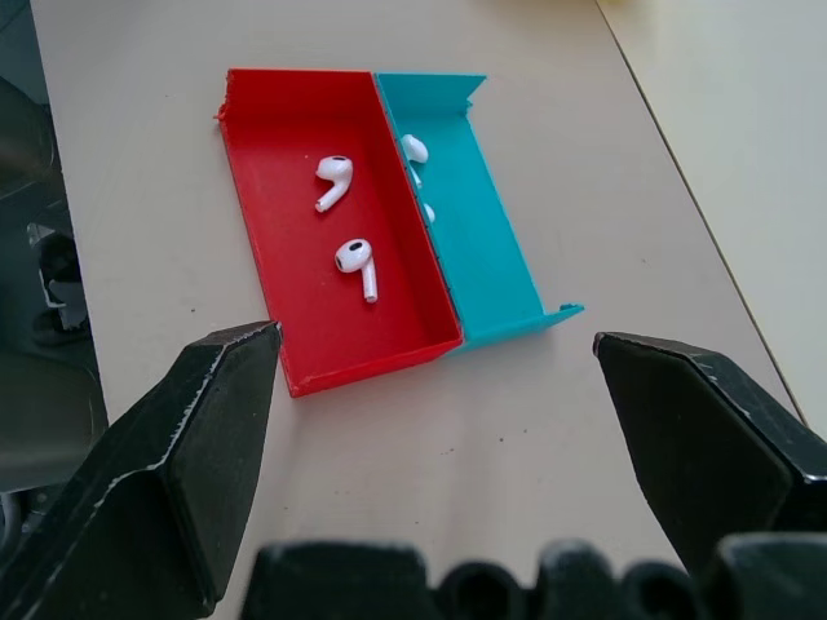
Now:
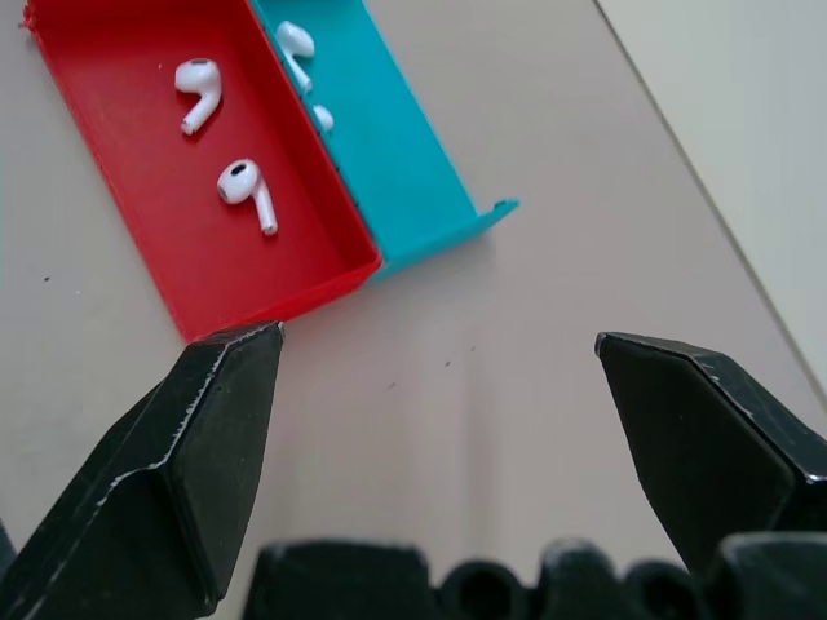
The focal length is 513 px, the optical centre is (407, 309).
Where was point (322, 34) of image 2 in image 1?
[435, 146]
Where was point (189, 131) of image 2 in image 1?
[320, 210]
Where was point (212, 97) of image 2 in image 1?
[342, 186]
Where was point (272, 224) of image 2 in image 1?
[373, 294]
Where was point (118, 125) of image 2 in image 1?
[268, 199]
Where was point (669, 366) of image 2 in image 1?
on the gripper
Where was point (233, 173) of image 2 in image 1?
[350, 249]
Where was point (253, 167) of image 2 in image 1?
[367, 246]
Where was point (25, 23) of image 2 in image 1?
[218, 116]
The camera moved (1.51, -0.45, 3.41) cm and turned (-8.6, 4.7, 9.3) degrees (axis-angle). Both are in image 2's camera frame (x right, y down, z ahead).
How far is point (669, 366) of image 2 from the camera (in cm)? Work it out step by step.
Same point in image 1: it moves with the camera, so can't triangulate
Depth by eye ≈ 7.8 cm
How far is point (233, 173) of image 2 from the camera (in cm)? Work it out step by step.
Same point in image 1: (350, 249)
Lens distortion: small
Corrected for the turn = (350, 249) rotated by (8.6, -4.7, -9.3) degrees = (289, 182)
Parallax in x = 289 - 233 = 56 px
Pixels from centre = 289 - 407 = -118 px
Depth = (focal length × move right - pixels from centre × move ahead) / parallax = (513 × 1.51 - (-118) × 3.41) / 56 = (774.63 - (-402.38)) / 56 = 1177.01 / 56 = 21.0 cm
